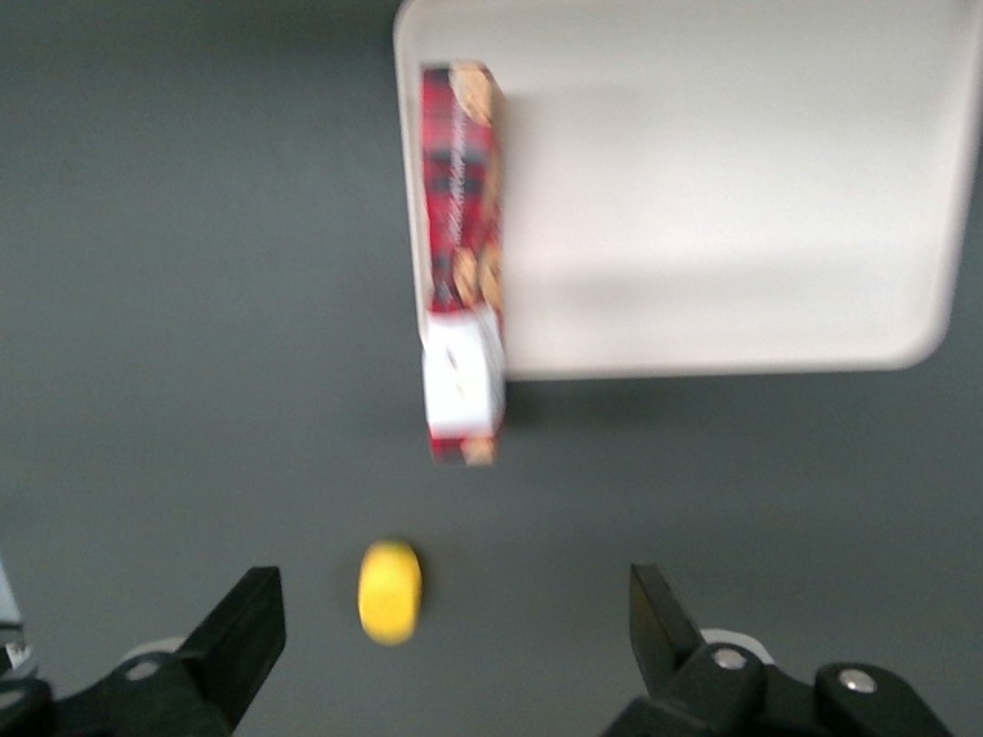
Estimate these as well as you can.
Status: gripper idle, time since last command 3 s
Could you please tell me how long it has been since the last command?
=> 3 s
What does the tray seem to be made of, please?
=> Smooth, pale plastic
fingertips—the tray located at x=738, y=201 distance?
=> Something like 360 millimetres.
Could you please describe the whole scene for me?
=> A pale, shallow tray with rounded corners sits on a dark grey surface, with a long red plaid package showing cookies overlapping its left edge. A small, rounded yellow object lies on the surface below the package. Two black gripper fingers reach in from the bottom of the view.
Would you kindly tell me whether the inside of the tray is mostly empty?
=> Yes, most of the tray is empty.
